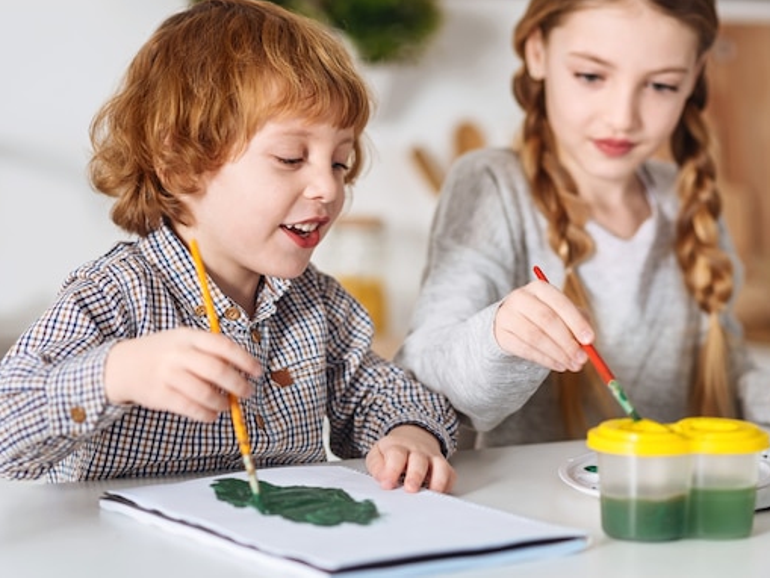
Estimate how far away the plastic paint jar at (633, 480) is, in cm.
122.1
